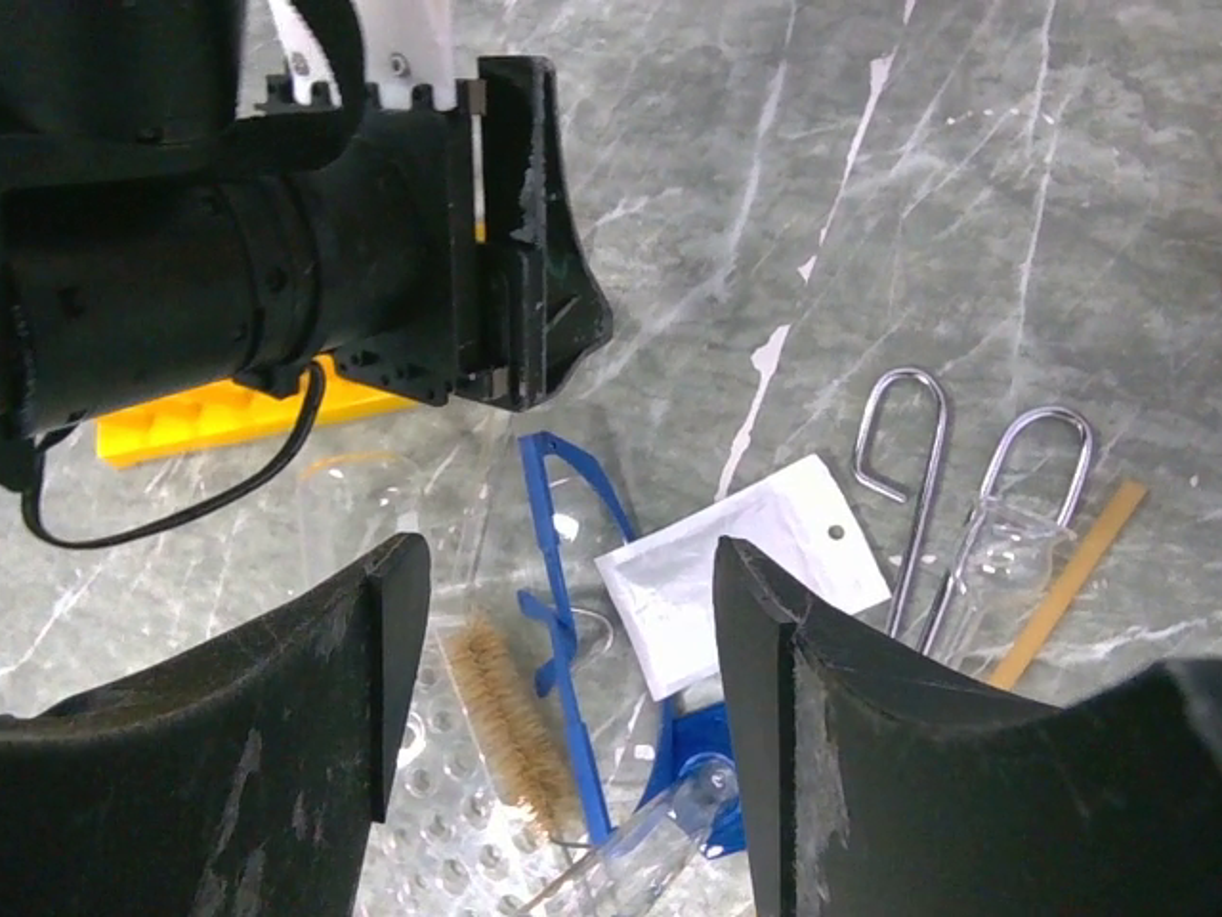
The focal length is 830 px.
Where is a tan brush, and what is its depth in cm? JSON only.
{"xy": [522, 749], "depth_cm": 32.7}
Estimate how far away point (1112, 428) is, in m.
0.281
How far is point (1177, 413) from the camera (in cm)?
27.4
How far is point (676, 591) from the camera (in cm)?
31.9
